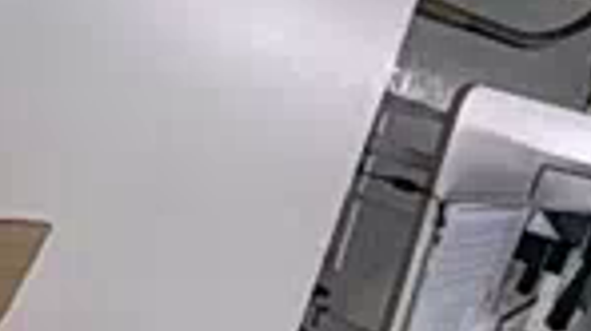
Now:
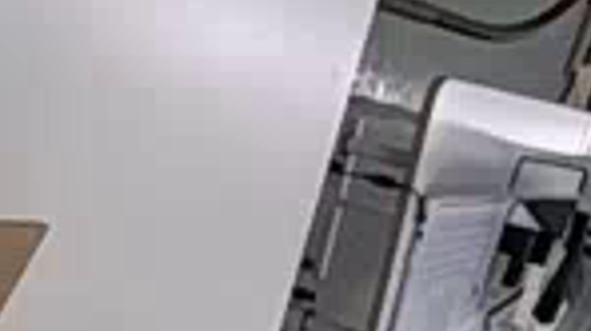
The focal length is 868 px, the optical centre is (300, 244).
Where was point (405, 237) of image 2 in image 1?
[422, 241]
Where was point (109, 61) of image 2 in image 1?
[146, 71]
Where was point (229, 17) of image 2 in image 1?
[266, 29]
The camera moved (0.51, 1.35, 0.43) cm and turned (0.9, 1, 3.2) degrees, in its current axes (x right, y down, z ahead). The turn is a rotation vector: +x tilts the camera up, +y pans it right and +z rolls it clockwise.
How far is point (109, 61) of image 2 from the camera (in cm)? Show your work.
In image 1: (146, 71)
Lens distortion: small
Corrected for the turn = (146, 71) rotated by (-0.9, -1, -3.2) degrees = (122, 94)
Shift in y = 94 − 61 = 33 px
Pixels from centre = 94 − 244 = -150 px
Depth = (focal length × move down − pixels from centre × move ahead) ÷ shift = (868 × 1.35 − (-150) × 0.43) ÷ 33 = (1171.8 − (-64.5)) ÷ 33 = 1236.3 ÷ 33 = 37.5 cm
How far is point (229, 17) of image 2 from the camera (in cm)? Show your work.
In image 1: (266, 29)
Lens distortion: small
Corrected for the turn = (266, 29) rotated by (-0.9, -1, -3.2) degrees = (239, 46)
Shift in y = 46 − 17 = 29 px
Pixels from centre = 46 − 244 = -198 px
Depth = (focal length × move down − pixels from centre × move ahead) ÷ shift = (868 × 1.35 − (-198) × 0.43) ÷ 29 = (1171.8 − (-85.14)) ÷ 29 = 1256.94 ÷ 29 = 43.3 cm
